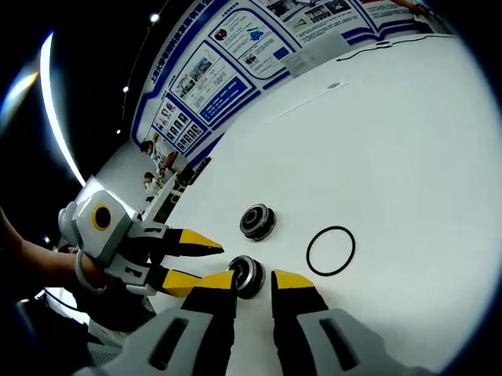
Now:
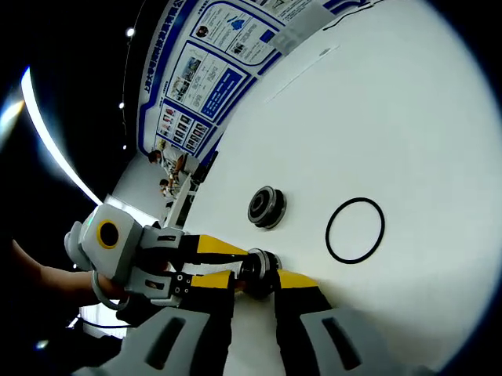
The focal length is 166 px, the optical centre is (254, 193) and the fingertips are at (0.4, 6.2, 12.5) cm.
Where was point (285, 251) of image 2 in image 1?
[270, 261]
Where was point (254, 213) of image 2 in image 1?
[247, 225]
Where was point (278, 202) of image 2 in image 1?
[269, 219]
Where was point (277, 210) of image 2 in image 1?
[267, 226]
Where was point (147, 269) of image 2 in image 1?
[129, 258]
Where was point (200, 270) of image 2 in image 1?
[177, 264]
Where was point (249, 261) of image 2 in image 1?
[237, 265]
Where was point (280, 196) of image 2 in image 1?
[271, 214]
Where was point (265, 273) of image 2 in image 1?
[251, 278]
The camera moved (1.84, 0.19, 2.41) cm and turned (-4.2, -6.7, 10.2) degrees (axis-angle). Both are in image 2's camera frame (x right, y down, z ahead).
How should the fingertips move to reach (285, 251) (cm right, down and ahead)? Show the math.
Match in image 1: (270, 261)
Lens distortion: small
With the camera's turn undone = (270, 261) rotated by (4.2, 6.7, -10.2) degrees = (300, 243)
Shift in x = 300 - 285 = 15 px
Pixels from centre = 300 - 254 = 46 px
Depth = (focal length × move right - pixels from centre × move ahead) / shift = (166 × 1.84 - 46 × 2.41) / 15 = (305.44 - 110.86) / 15 = 194.58 / 15 = 13.0 cm
Right of the camera ≈ 2.6 cm
Down from the camera ≈ 4.7 cm
From the fingertips = (right, down, depth) - fingertips = (2.6, 4.7, 13.0) - (0.4, 6.2, 12.5) = (2.2, -1.5, 0.5) cm
Between the fingers? maybe
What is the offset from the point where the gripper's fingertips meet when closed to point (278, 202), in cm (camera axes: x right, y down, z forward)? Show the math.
Match in image 1: (269, 219)
Lens distortion: small
With the camera's turn undone = (269, 219) rotated by (4.2, 6.7, -10.2) degrees = (292, 202)
Shift in x = 292 - 278 = 14 px
Pixels from centre = 292 - 254 = 38 px
Depth = (focal length × move right - pixels from centre × move ahead) / shift = (166 × 1.84 - 38 × 2.41) / 14 = (305.44 - 91.58) / 14 = 213.86 / 14 = 15.3 cm
Right of the camera = (x - centre x) × depth / focal length = (278 - 254) × 15.3 / 166 = 2.2 cm
Down from the camera = (y - centre y) × depth / focal length = (202 - 193) × 15.3 / 166 = 0.8 cm
From the fingertips = (right, down, depth) - fingertips = (2.2, 0.8, 15.3) - (0.4, 6.2, 12.5) = (1.8, -5.4, 2.8) cm
Between the fingers? no
